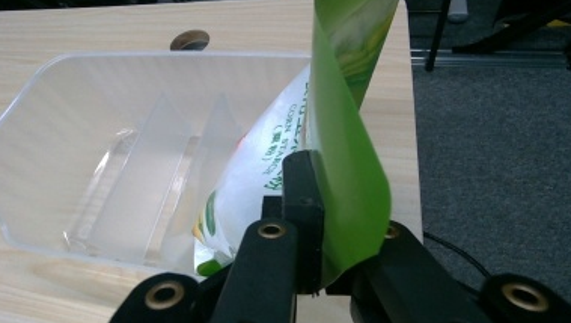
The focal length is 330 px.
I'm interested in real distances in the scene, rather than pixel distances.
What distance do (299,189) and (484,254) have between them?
2.851 ft

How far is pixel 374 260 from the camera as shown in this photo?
0.219 feet

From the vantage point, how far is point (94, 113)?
0.292m

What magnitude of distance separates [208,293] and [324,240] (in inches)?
1.22

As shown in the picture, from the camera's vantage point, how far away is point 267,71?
23.1cm

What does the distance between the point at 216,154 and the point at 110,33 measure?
0.295m

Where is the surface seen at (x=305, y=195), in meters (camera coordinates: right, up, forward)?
(0.005, -0.009, 0.083)

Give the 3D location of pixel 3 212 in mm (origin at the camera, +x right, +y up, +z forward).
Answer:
(-198, -35, 226)

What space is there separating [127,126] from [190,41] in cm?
14.1

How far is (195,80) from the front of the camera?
0.821 feet

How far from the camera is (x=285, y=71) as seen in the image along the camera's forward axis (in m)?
0.228

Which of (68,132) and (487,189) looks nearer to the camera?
(68,132)

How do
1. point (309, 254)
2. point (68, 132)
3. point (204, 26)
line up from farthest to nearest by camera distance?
point (204, 26)
point (68, 132)
point (309, 254)

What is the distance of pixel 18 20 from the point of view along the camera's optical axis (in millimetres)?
473

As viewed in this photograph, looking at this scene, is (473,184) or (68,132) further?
(473,184)

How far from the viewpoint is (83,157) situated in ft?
0.949

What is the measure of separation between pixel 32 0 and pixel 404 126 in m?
1.606

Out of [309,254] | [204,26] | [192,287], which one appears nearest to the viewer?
[192,287]

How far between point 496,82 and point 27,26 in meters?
1.187

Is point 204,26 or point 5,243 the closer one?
point 5,243

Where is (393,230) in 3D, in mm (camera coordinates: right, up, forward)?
(25, -16, 77)

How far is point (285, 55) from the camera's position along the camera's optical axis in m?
0.220

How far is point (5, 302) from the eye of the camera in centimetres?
25.2
